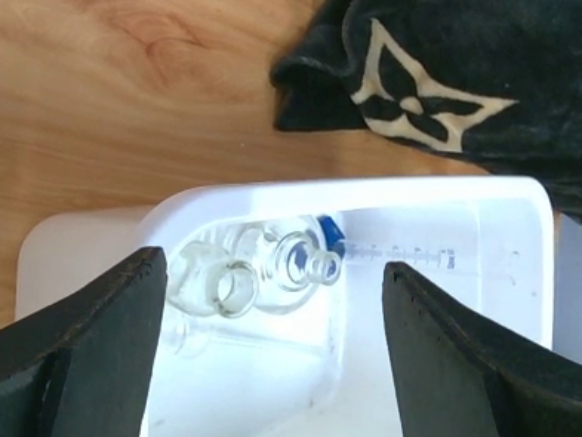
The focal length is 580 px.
Does the spot at <19, 282> fall at a range of less than 20 centimeters from the camera?
=> no
What depth does the camera see the spot at <116, 21> at? [centimeters]
=> approx. 36.3 centimeters
Which is farther out, the spot at <245, 298> or the spot at <298, 3>?
=> the spot at <298, 3>
Give me the direct distance from the spot at <85, 101> to the spot at <298, 3>. [centimeters]
=> approx. 20.5 centimeters
Along the viewing direction, how far away is the spot at <85, 101>? [centimeters]
=> approx. 35.4 centimeters
What is the depth value of the spot at <305, 196>? [centimeters]
=> approx. 24.0 centimeters
